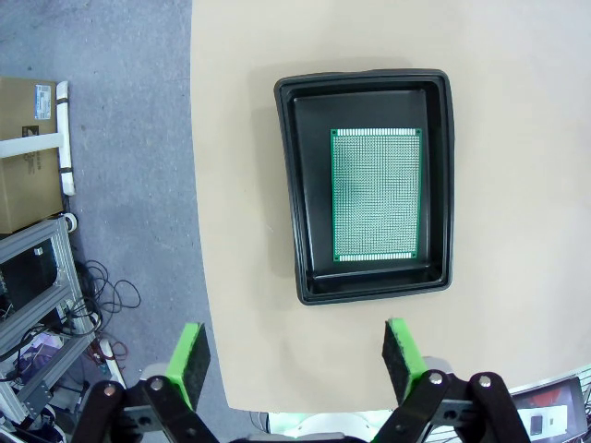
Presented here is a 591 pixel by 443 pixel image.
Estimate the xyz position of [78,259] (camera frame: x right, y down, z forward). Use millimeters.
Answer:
(-1017, 160, 1309)

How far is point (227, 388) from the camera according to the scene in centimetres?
36.2

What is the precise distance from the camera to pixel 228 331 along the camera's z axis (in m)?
0.336

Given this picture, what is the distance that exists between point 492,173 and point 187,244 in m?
1.150

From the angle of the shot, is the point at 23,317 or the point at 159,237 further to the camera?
the point at 159,237

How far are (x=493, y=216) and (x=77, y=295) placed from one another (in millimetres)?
1522

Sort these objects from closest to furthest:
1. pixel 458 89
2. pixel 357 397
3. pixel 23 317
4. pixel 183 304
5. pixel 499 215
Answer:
pixel 458 89, pixel 499 215, pixel 357 397, pixel 23 317, pixel 183 304

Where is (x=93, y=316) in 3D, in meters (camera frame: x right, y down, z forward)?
(-0.963, 0.431, 1.334)

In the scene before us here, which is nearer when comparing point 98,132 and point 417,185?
point 417,185

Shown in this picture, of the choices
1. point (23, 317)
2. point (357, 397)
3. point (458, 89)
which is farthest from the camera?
point (23, 317)

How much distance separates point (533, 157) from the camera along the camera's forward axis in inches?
10.51

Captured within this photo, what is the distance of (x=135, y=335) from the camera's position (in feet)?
4.617

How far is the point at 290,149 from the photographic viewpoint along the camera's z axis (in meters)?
0.247

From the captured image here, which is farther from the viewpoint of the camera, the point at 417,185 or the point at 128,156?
the point at 128,156

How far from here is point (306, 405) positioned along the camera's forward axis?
0.365m

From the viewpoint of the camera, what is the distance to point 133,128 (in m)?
1.120

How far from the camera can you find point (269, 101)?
0.875ft

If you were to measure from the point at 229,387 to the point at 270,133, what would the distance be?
0.292 m

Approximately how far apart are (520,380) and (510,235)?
23.2cm

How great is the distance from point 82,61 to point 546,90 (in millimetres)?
1483

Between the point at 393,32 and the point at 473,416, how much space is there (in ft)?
0.916

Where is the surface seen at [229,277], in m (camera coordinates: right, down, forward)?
(-0.065, 0.050, 0.317)

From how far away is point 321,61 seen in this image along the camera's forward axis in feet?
0.836
